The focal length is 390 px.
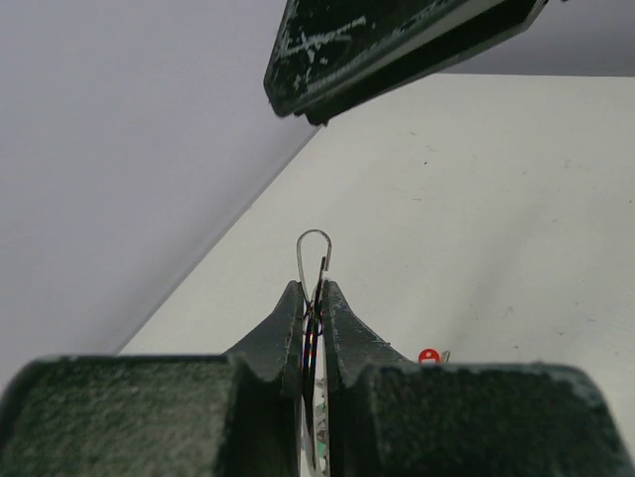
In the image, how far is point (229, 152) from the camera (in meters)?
0.69

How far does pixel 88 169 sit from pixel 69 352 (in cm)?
28.4

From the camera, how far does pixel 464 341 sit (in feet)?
1.33

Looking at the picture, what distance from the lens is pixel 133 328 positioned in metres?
0.65

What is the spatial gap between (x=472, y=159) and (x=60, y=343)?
2.199 ft

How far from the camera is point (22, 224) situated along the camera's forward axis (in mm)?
503

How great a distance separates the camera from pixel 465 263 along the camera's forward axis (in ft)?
1.51

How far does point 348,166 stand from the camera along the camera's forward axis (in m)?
0.67

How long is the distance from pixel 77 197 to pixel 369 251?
1.357 ft

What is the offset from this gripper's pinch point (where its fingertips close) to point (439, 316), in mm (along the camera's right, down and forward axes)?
(135, 65, 286)

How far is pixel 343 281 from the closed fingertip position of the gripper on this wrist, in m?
0.37

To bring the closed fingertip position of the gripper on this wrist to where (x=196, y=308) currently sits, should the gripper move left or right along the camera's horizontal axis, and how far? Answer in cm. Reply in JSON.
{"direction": "left", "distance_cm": 18.9}

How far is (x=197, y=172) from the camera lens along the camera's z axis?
656mm

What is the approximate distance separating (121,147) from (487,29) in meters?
0.55

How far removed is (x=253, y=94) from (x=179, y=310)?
390mm

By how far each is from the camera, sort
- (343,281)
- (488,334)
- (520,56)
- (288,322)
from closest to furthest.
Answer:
(288,322) → (488,334) → (343,281) → (520,56)

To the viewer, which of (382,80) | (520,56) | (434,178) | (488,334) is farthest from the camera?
(520,56)

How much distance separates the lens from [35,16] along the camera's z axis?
452 millimetres

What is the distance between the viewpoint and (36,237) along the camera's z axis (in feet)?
1.70

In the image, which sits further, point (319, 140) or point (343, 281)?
point (319, 140)

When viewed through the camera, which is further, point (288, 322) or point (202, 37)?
point (202, 37)

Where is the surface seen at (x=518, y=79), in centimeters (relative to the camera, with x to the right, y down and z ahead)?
(32.5, -26.5, 62.4)

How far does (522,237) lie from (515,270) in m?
0.05

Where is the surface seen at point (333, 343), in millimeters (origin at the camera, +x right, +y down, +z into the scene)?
(4, 23, 88)

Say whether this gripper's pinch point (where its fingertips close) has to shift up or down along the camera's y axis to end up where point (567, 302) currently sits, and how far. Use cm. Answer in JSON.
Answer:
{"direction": "down", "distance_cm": 4.2}

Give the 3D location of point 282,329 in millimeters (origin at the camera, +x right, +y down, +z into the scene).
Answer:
(-9, 21, 96)

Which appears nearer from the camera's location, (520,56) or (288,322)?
(288,322)
